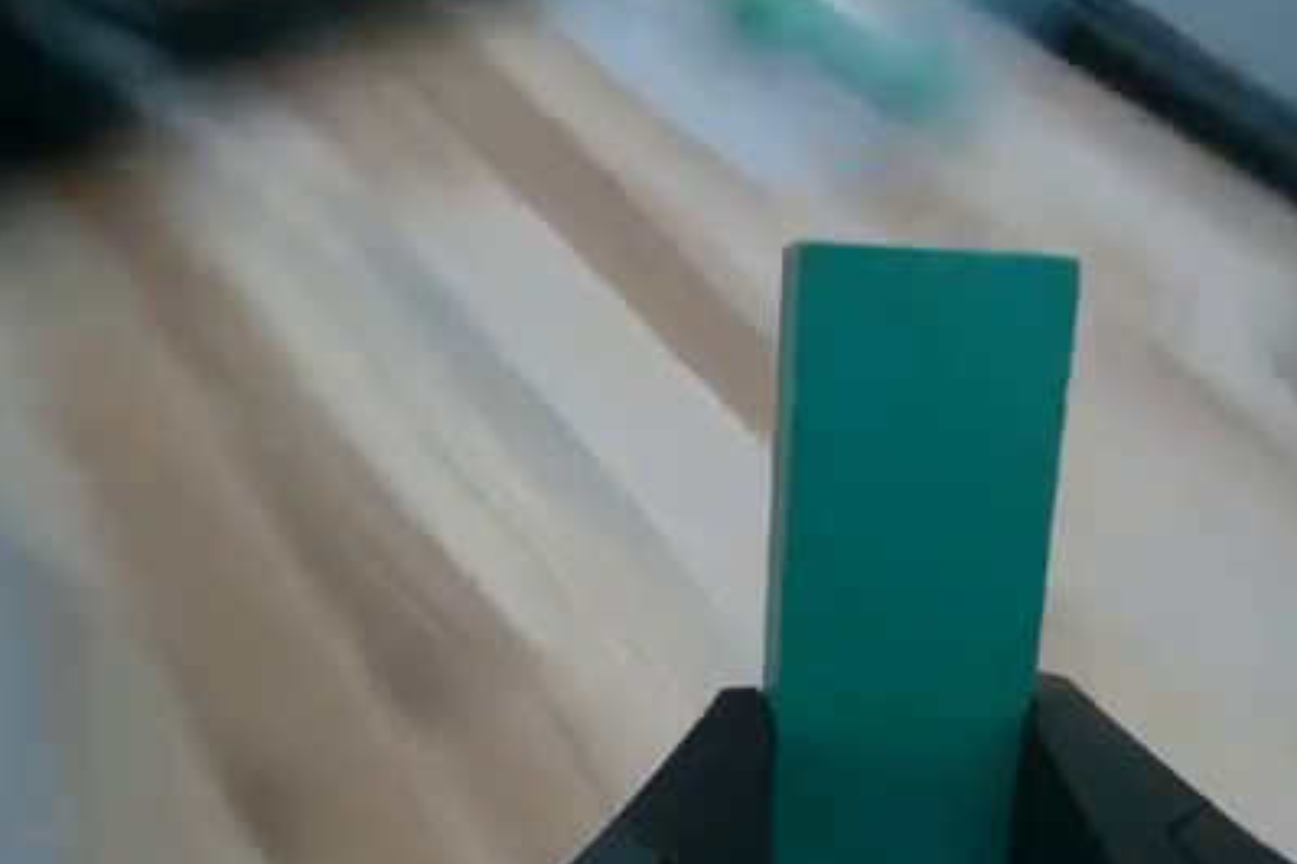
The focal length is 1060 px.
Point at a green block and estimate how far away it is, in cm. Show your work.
Pixel: (920, 330)
Opposite edges: (771, 619), (1038, 635)
Apparent size = sqrt((1038 - 771)^2 + (635 - 619)^2) = 267 px
Physical size ≈ 2.3 cm
Distance from the camera = focal length * physical size / apparent size = 1060 * 2.3 / 267 = 9.1 cm
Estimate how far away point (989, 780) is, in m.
0.08
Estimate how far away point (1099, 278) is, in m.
0.36
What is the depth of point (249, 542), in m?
0.30
